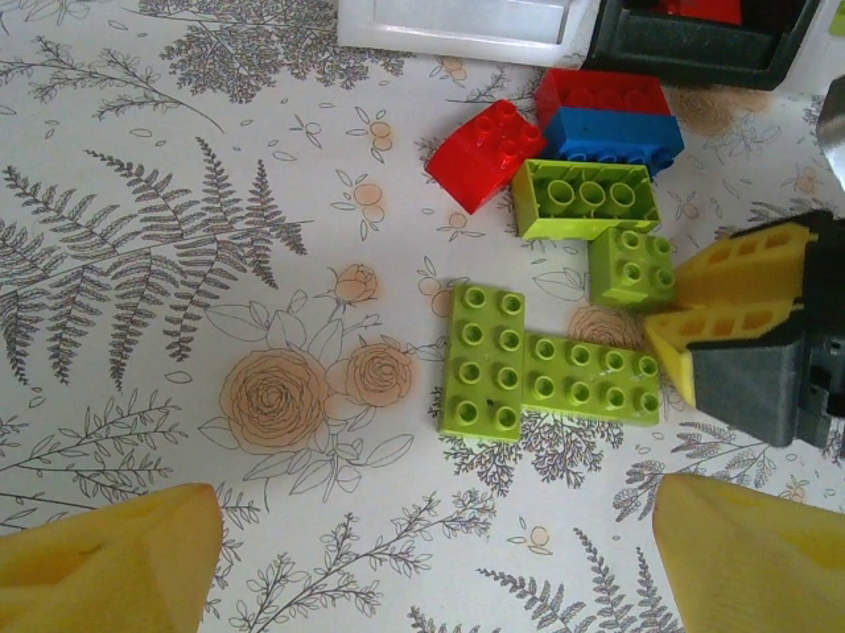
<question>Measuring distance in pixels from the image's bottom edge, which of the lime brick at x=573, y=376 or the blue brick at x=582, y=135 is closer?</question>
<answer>the lime brick</answer>
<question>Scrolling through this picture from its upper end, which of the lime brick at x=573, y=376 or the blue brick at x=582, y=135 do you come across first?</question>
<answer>the blue brick</answer>
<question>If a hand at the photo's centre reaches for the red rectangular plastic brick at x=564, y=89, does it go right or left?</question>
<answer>right</answer>
